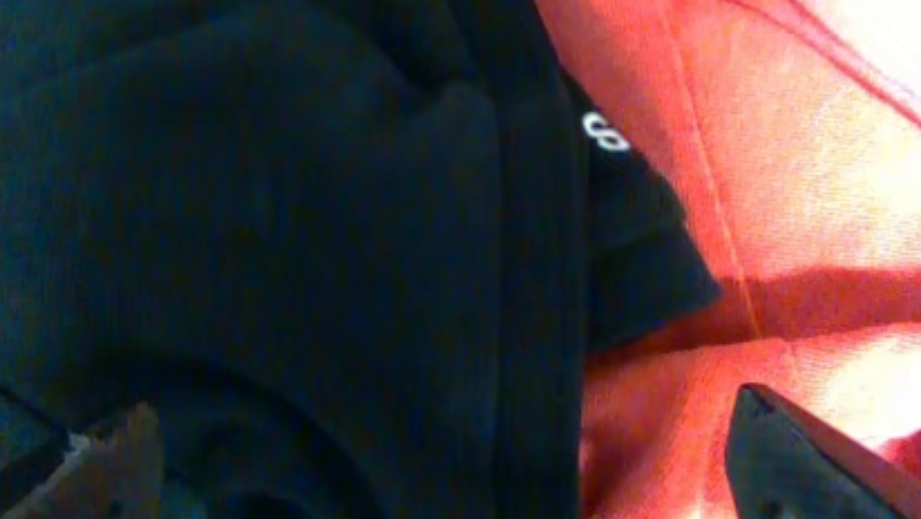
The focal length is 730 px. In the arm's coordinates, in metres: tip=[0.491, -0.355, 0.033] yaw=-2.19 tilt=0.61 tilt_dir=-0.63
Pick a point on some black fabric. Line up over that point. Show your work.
Black fabric: pixel (168, 159)
Where the gripper would land: (436, 441)
Gap right in the picture ≈ -0.038 m
Gap up in the picture ≈ 0.038 m
Picture right, in the arm's axes = (cos(yaw), sin(yaw)) = (cos(-2.19), sin(-2.19)) = (-0.580, -0.814)
Picture up, in the arm's axes = (-sin(yaw), cos(yaw)) = (0.814, -0.580)
Move = gap right × picture right + gap up × picture up = -0.038 × (-0.580, -0.814) + 0.038 × (0.814, -0.580) = (0.053, 0.009) m
New position = tip + move = (0.491, -0.355) + (0.053, 0.009) = (0.544, -0.346) m
Length of the move = √(0.053² + 0.009²) = 0.054 m
Already lined up (within 0.02 m)? 0.054 ≥ 0.02, so no
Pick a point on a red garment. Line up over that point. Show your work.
Red garment: pixel (919, 189)
Where the gripper would land: (436, 441)
Gap right in the picture ≈ 0.085 m
Gap up in the picture ≈ 0.040 m
Picture right, in the arm's axes = (cos(yaw), sin(yaw)) = (cos(-2.19), sin(-2.19)) = (-0.580, -0.814)
Picture up, in the arm's axes = (-sin(yaw), cos(yaw)) = (0.814, -0.580)
Move = gap right × picture right + gap up × picture up = 0.085 × (-0.580, -0.814) + 0.040 × (0.814, -0.580) = (-0.017, -0.092) m
New position = tip + move = (0.491, -0.355) + (-0.017, -0.092) = (0.474, -0.447) m
Length of the move = √((-0.017)² + (-0.092)²) = 0.094 m
Already lined up (within 0.02 m)? 0.094 ≥ 0.02, so no
